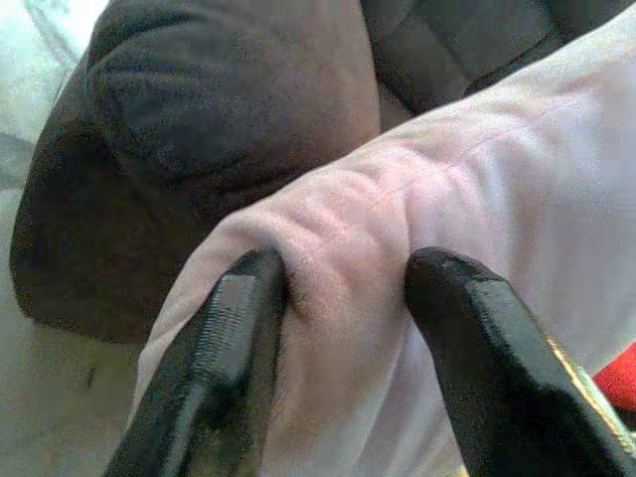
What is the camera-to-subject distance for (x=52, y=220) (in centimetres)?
31.1

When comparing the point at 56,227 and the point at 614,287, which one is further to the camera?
the point at 56,227

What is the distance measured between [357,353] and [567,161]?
8.4cm

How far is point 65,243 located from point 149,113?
8.14 inches

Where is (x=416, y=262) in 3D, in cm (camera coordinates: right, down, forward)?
(2.4, 0.6, 9.7)

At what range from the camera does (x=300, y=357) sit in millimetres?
92

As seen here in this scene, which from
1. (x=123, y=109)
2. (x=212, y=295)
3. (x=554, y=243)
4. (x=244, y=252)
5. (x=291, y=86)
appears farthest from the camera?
(x=291, y=86)

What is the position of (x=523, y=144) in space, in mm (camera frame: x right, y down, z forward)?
(62, -28, 121)

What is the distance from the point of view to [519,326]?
0.063 metres

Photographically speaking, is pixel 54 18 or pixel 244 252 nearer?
pixel 244 252

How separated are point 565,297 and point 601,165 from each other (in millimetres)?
40

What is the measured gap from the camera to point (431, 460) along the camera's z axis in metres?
0.108

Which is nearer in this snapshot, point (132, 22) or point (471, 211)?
point (471, 211)

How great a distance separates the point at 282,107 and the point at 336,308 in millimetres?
153

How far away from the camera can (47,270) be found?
1.248 ft

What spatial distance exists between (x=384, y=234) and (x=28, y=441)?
0.664m

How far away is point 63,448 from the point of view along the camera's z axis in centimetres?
56.9

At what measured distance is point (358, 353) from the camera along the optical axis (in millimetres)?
96

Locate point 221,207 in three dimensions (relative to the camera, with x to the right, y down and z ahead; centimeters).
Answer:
(-5.6, -1.7, 23.2)

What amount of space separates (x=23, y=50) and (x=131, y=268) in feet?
2.072

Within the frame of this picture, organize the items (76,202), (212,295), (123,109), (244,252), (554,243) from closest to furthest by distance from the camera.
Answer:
(212,295), (244,252), (554,243), (123,109), (76,202)

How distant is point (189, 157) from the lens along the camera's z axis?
20.3 cm

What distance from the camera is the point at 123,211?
28.1cm
